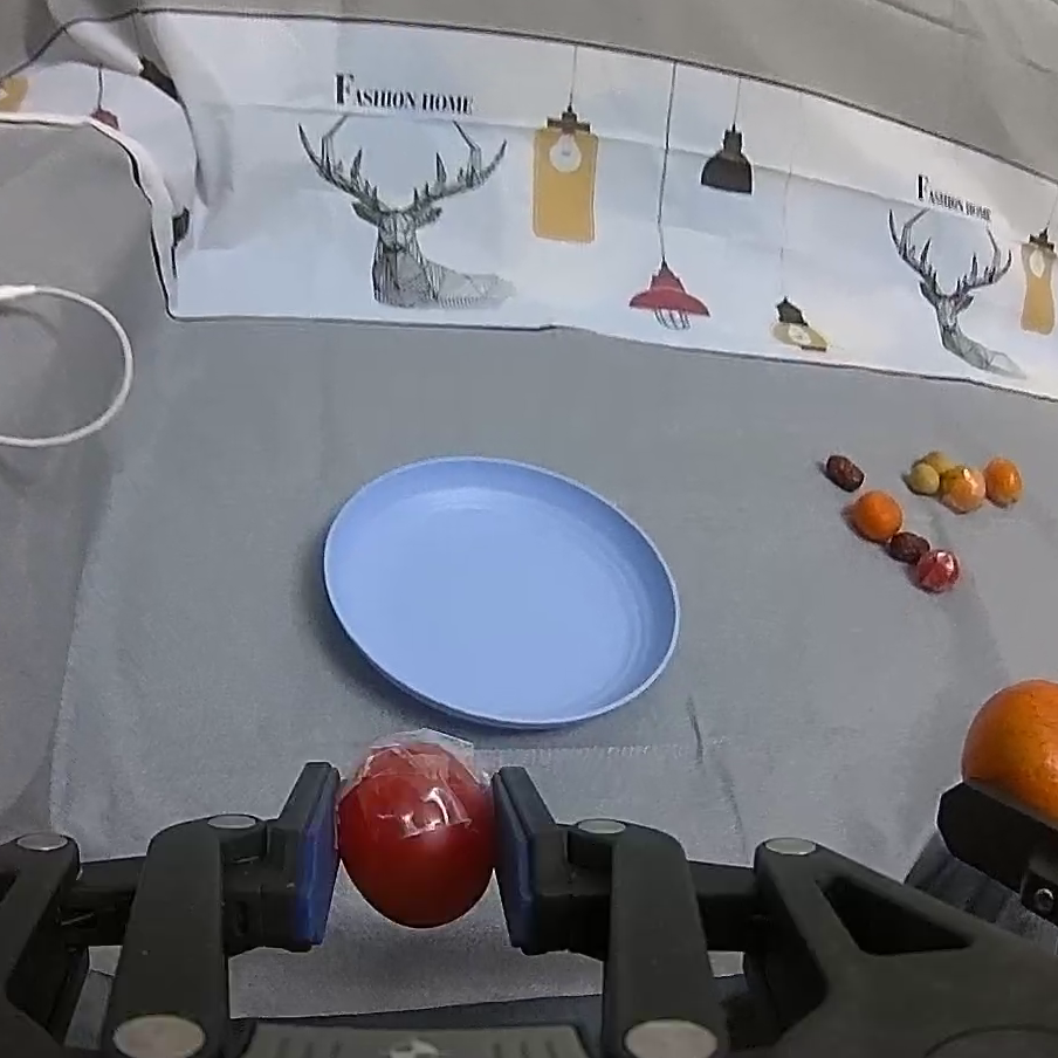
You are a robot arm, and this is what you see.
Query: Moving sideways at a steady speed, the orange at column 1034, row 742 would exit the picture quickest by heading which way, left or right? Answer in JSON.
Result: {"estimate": "right"}
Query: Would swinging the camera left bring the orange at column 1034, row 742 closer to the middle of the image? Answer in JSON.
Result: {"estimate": "no"}
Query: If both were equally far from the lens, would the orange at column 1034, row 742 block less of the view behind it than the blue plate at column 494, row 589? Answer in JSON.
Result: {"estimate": "yes"}
